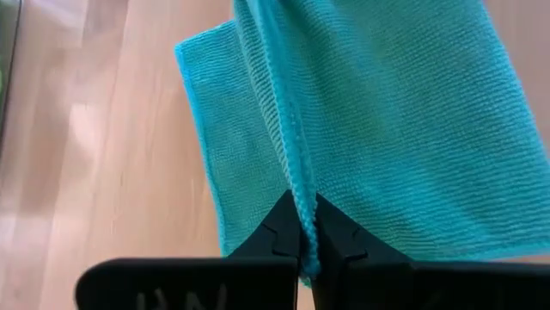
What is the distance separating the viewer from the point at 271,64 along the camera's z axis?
12.7cm

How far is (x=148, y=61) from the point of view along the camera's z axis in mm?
205

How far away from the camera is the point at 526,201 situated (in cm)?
10.4

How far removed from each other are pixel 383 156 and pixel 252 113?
0.238 ft

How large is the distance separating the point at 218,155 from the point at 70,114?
0.16 m

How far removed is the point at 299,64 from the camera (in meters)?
0.14

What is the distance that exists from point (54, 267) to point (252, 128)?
0.688 ft

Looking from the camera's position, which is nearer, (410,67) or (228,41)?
(410,67)

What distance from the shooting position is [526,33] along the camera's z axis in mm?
123

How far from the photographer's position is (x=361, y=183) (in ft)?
0.41

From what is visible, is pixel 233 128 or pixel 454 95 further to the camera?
pixel 233 128

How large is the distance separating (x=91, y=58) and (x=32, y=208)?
14.0 cm

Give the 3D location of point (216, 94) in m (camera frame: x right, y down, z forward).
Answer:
(-0.035, -0.037, 0.163)

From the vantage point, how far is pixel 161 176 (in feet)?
0.63

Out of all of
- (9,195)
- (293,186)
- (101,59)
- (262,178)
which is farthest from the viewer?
(9,195)

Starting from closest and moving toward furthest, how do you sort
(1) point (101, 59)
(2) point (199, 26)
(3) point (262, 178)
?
1. (3) point (262, 178)
2. (2) point (199, 26)
3. (1) point (101, 59)

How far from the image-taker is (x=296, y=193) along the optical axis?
0.10 metres

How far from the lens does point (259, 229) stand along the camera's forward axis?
72 mm

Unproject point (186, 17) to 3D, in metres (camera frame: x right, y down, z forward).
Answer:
(-0.064, -0.099, 0.195)

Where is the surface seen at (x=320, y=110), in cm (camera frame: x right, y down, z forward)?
(2.1, -2.3, 13.4)

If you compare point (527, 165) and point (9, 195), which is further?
point (9, 195)

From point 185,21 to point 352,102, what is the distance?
138mm

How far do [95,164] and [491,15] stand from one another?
0.27 meters
